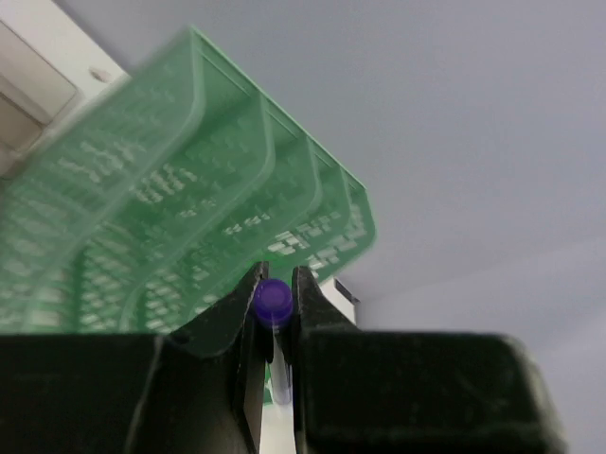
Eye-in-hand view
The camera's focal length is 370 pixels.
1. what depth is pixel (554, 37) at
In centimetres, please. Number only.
50.9
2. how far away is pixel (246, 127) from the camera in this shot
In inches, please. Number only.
13.0
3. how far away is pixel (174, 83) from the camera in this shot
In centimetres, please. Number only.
29.2
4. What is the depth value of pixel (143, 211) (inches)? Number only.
16.0
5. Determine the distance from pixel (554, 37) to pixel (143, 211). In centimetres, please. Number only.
58.9
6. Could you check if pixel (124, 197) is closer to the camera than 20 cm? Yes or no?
no
